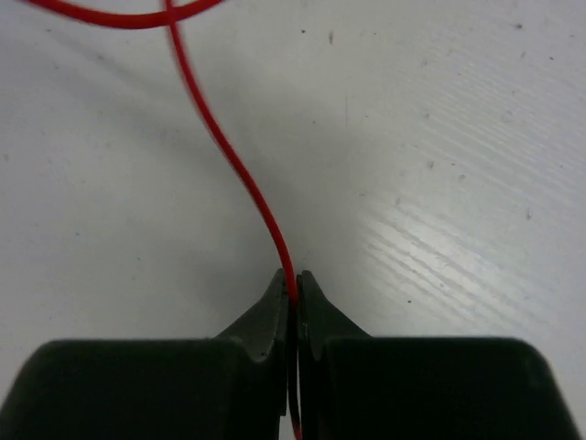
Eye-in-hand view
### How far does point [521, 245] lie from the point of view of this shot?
138 mm.

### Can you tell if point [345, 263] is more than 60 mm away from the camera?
Yes.

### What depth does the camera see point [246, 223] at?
151 mm.

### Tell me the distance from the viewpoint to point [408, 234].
144 mm.

